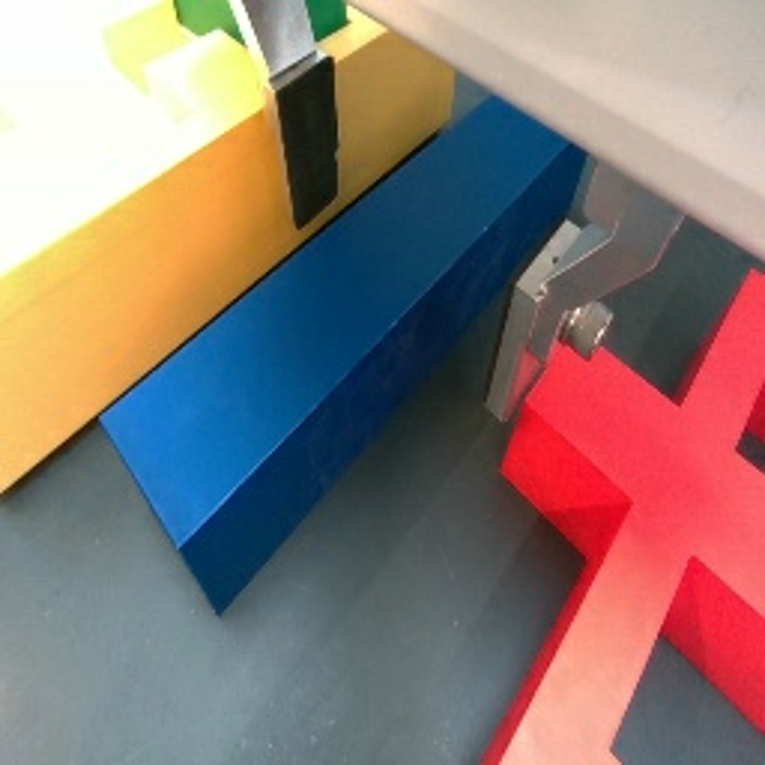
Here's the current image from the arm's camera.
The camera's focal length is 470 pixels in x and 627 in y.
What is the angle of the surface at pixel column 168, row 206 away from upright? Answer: about 2°
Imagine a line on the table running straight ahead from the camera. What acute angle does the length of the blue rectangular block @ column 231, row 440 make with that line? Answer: about 41°
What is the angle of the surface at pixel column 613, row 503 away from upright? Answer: about 1°
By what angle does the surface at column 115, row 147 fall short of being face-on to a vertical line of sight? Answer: about 4°
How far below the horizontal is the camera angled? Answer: about 53°
